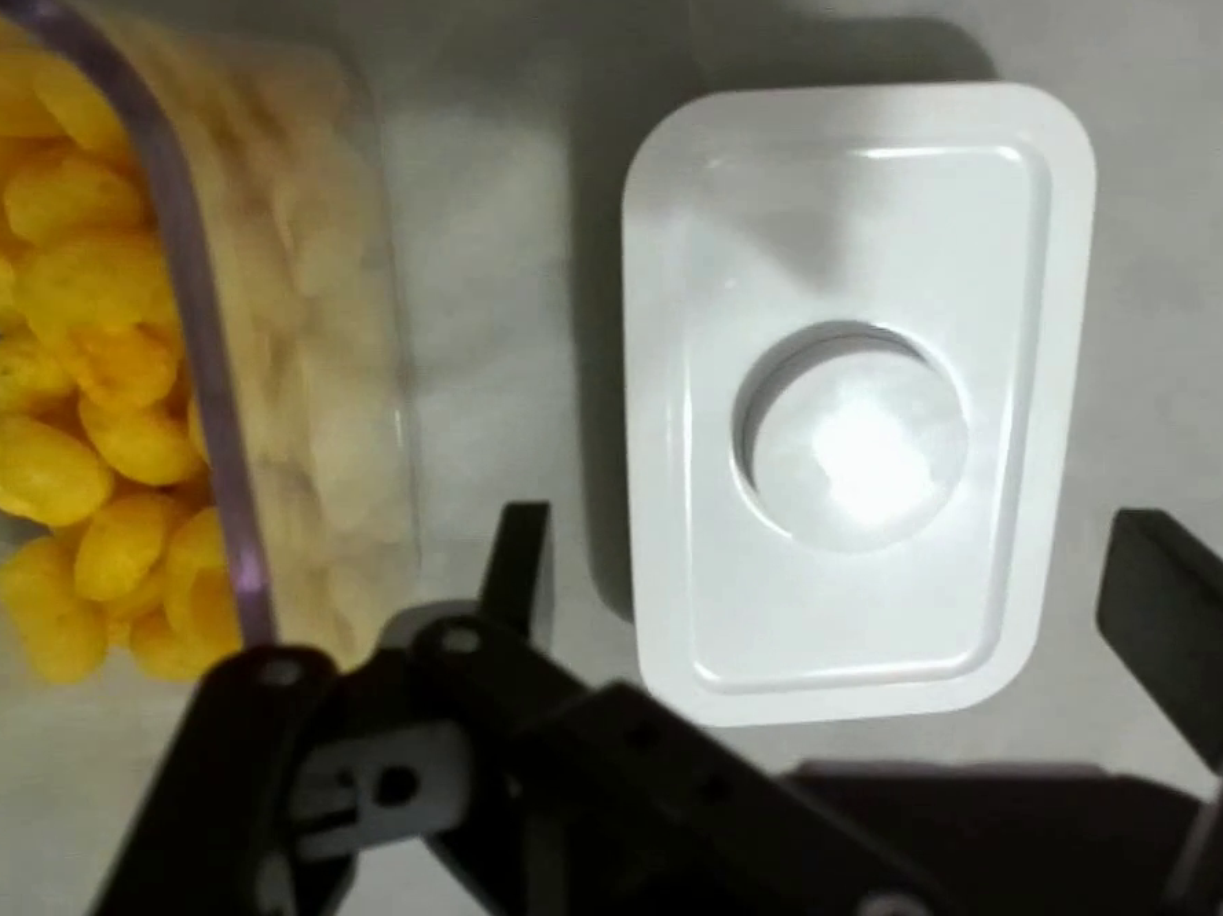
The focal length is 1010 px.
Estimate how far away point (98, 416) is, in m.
0.21
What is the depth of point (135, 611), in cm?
22.8
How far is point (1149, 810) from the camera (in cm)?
9.1
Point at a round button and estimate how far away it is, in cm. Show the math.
Pixel: (852, 439)
Edges: (760, 365), (937, 511)
Size in pixels = sqrt((937 - 760)^2 + (511 - 365)^2) = 229 px
True size: about 5.6 cm
Distance = focal length * true size / size in pixels = 1010 * 5.6 / 229 = 24.7 cm
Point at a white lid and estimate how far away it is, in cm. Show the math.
Pixel: (859, 219)
Edges: (628, 409), (1070, 399)
Size in pixels = sqrt((1070 - 628)^2 + (409 - 399)^2) = 442 px
True size: about 10.8 cm
Distance = focal length * true size / size in pixels = 1010 * 10.8 / 442 = 24.7 cm
